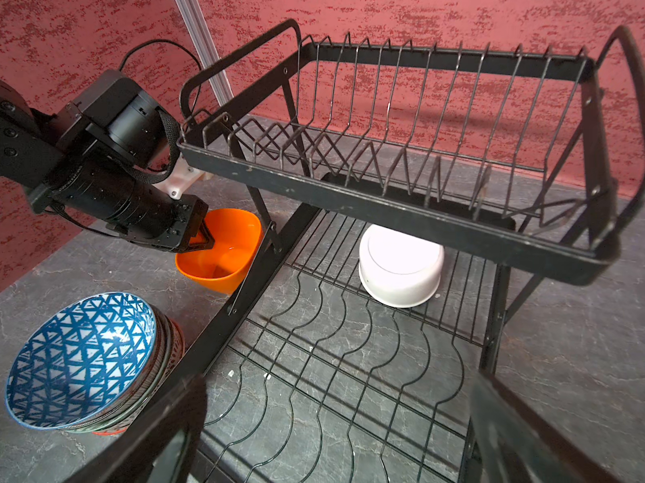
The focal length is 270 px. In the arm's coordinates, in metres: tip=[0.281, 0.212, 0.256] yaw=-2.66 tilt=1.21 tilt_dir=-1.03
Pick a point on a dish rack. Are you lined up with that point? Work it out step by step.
Dish rack: pixel (337, 378)
Going straight down, the gripper lands at: (370, 462)
Offset right in the image ~ -0.031 m
Offset up in the image ~ 0.070 m
Image right, in the arm's axes = (cos(yaw), sin(yaw)) = (cos(-2.66), sin(-2.66)) = (-0.886, -0.463)
Image up, in the arm's axes = (-sin(yaw), cos(yaw)) = (0.463, -0.886)
Move = offset right * image right + offset up * image up = -0.031 * (-0.886, -0.463) + 0.070 * (0.463, -0.886) = (0.060, -0.048) m
New position = tip + move = (0.281, 0.212) + (0.060, -0.048) = (0.341, 0.164) m
Distance to move = sqrt(0.060**2 + (-0.048)**2) = 0.077 m
Lined up (within 0.02 m)? 0.077 >= 0.02, so no
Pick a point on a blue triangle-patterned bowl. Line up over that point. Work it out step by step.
Blue triangle-patterned bowl: pixel (82, 359)
Going straight down, the gripper lands at: (370, 462)
Offset right in the image ~ -0.292 m
Offset up in the image ~ 0.076 m
Image right, in the arm's axes = (cos(yaw), sin(yaw)) = (cos(-2.66), sin(-2.66)) = (-0.886, -0.463)
Image up, in the arm's axes = (-sin(yaw), cos(yaw)) = (0.463, -0.886)
Move = offset right * image right + offset up * image up = -0.292 * (-0.886, -0.463) + 0.076 * (0.463, -0.886) = (0.294, 0.068) m
New position = tip + move = (0.281, 0.212) + (0.294, 0.068) = (0.575, 0.280) m
Distance to move = sqrt(0.294**2 + 0.068**2) = 0.302 m
Lined up before the move (within 0.02 m)? 0.302 >= 0.02, so no
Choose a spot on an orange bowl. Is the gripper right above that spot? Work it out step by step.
Orange bowl: pixel (216, 267)
Going straight down, the gripper lands at: (370, 462)
Offset right in the image ~ -0.220 m
Offset up in the image ~ 0.225 m
Image right, in the arm's axes = (cos(yaw), sin(yaw)) = (cos(-2.66), sin(-2.66)) = (-0.886, -0.463)
Image up, in the arm's axes = (-sin(yaw), cos(yaw)) = (0.463, -0.886)
Move = offset right * image right + offset up * image up = -0.220 * (-0.886, -0.463) + 0.225 * (0.463, -0.886) = (0.299, -0.097) m
New position = tip + move = (0.281, 0.212) + (0.299, -0.097) = (0.580, 0.115) m
Distance to move = sqrt(0.299**2 + (-0.097)**2) = 0.314 m
Lined up (within 0.02 m)? 0.314 >= 0.02, so no
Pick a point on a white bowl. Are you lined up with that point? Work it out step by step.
White bowl: pixel (402, 262)
Going straight down, the gripper lands at: (370, 462)
Offset right in the image ~ 0.054 m
Offset up in the image ~ 0.169 m
Image right, in the arm's axes = (cos(yaw), sin(yaw)) = (cos(-2.66), sin(-2.66)) = (-0.886, -0.463)
Image up, in the arm's axes = (-sin(yaw), cos(yaw)) = (0.463, -0.886)
Move = offset right * image right + offset up * image up = 0.054 * (-0.886, -0.463) + 0.169 * (0.463, -0.886) = (0.030, -0.175) m
New position = tip + move = (0.281, 0.212) + (0.030, -0.175) = (0.311, 0.037) m
Distance to move = sqrt(0.030**2 + (-0.175)**2) = 0.178 m
Lined up (within 0.02 m)? 0.178 >= 0.02, so no
